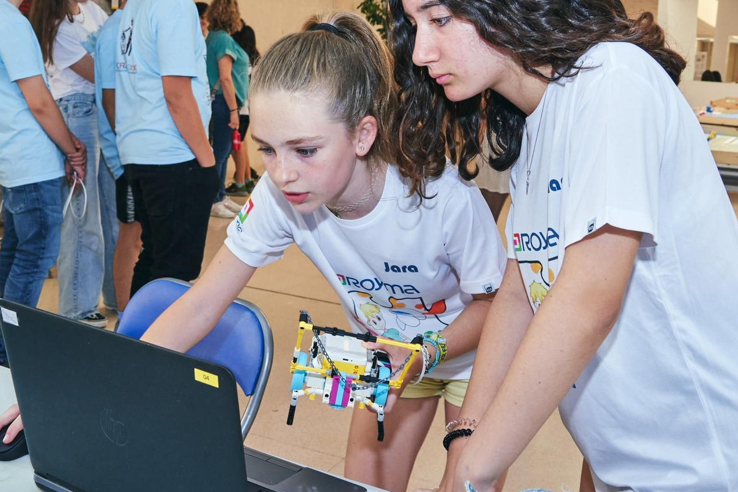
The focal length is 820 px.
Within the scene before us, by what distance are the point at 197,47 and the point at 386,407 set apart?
2289mm

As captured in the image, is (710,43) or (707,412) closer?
(707,412)

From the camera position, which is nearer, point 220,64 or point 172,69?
point 172,69

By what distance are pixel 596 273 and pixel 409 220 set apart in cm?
51

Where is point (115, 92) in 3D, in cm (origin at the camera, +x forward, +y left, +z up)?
(334, 104, 63)

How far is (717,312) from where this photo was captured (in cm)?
96

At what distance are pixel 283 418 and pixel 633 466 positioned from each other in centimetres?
210

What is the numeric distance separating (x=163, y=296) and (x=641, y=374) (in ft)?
3.44

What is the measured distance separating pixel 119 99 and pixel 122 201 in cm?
54

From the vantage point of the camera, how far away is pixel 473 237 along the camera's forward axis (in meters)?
1.36

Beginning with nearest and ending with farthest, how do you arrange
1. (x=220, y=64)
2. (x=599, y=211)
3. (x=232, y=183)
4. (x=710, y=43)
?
(x=599, y=211) → (x=220, y=64) → (x=232, y=183) → (x=710, y=43)

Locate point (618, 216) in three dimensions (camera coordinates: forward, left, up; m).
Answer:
(0.84, -0.25, 0.03)

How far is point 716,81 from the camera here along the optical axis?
9923mm

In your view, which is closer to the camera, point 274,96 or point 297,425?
point 274,96

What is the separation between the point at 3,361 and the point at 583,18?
2.70m

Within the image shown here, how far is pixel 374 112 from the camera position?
132cm

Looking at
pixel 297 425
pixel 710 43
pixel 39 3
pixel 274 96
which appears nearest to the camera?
pixel 274 96

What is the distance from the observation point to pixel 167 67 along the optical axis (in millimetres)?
3020

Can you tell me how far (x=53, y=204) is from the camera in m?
3.15

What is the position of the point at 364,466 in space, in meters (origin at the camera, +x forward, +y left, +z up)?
(1.64, 0.01, -0.43)

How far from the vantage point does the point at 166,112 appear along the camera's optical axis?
312 cm

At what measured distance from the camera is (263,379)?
1.59 metres

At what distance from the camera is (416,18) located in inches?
39.2
